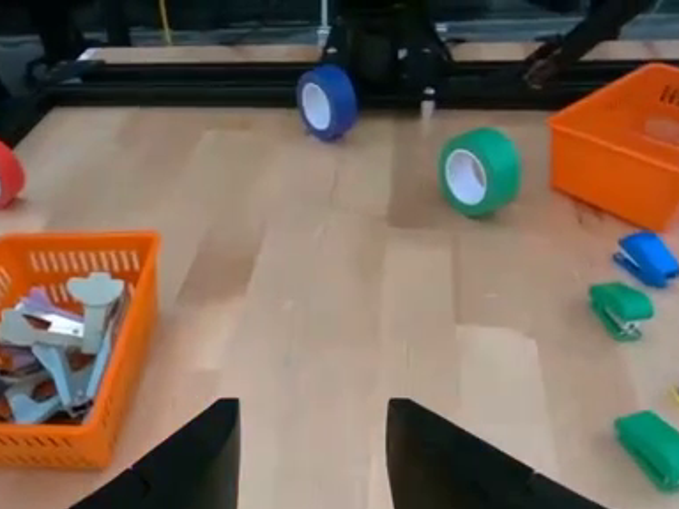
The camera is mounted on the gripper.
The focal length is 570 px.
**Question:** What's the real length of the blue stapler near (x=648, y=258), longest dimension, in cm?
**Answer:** 3.9

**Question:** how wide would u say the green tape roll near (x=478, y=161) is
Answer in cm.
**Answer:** 6.0

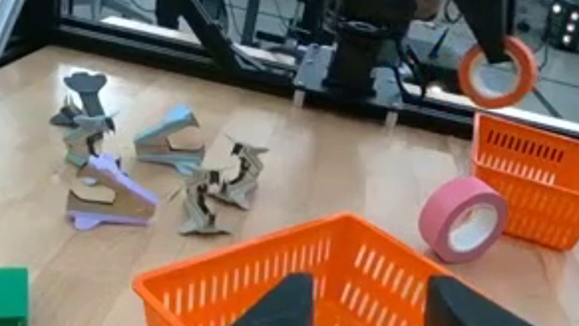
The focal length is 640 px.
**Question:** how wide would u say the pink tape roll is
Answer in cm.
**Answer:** 5.9

